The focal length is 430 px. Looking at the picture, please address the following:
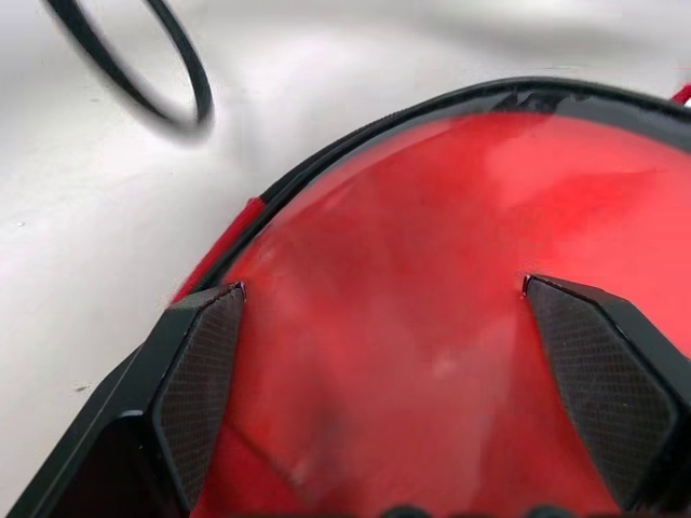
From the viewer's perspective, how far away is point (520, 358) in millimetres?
94

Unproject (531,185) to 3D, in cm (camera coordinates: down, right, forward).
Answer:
(-2.0, 5.3, 11.7)

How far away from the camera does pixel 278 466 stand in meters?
0.084

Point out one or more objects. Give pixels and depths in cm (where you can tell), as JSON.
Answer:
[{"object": "black cable", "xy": [195, 72]}, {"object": "red fabric", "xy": [432, 313], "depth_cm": 10.0}]

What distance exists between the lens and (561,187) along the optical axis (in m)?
0.117

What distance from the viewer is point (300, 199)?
11.5cm

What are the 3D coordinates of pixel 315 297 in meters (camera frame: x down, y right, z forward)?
(0.009, -0.006, 0.103)

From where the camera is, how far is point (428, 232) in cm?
10.9

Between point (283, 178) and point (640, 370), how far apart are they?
9.4 cm

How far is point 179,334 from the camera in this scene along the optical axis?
0.070m

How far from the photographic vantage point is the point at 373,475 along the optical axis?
8.3 centimetres

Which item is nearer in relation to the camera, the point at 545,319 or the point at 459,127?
the point at 545,319

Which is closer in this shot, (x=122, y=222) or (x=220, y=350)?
(x=220, y=350)

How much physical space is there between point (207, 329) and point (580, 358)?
7.0 cm

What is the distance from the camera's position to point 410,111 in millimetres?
133

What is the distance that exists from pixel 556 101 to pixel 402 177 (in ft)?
0.203

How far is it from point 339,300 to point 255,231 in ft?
0.096
